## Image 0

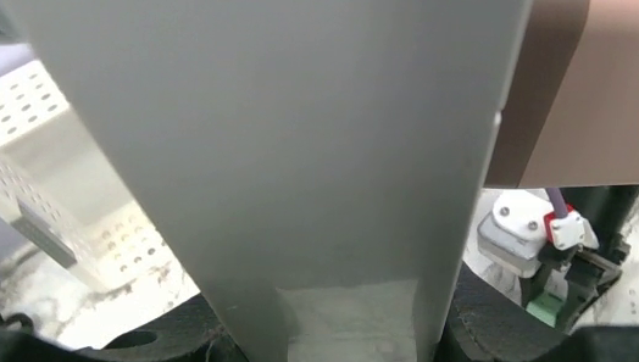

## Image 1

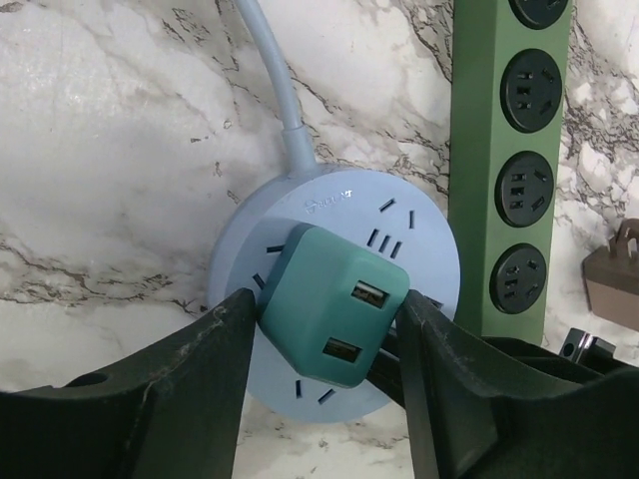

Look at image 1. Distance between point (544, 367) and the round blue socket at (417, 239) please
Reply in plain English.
The 3D distance between point (544, 367) and the round blue socket at (417, 239) comes to 69 mm.
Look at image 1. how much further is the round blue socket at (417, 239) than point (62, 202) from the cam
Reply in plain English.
The extra depth of the round blue socket at (417, 239) over point (62, 202) is 24 mm.
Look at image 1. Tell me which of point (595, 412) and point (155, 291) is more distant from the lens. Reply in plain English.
For point (595, 412) versus point (155, 291), the deeper object is point (155, 291).
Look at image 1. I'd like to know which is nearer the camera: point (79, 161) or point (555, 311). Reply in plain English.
Of point (79, 161) and point (555, 311), the shallower in depth is point (79, 161).
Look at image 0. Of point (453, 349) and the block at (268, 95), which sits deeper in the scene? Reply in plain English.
Measured from the camera, the farther of point (453, 349) and the block at (268, 95) is point (453, 349).
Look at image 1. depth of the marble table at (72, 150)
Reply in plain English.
The marble table at (72, 150) lies at roughly 155 mm from the camera.
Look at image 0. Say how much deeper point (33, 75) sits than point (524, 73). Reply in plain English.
From the viewpoint, point (33, 75) is farther than point (524, 73) by approximately 366 mm.
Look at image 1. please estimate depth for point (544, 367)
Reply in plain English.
Point (544, 367) has a depth from the camera of 156 mm.
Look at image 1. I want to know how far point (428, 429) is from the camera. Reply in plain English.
The distance from the camera to point (428, 429) is 98 mm.
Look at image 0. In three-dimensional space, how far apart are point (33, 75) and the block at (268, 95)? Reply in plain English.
Point (33, 75) and the block at (268, 95) sit about 441 mm from each other.
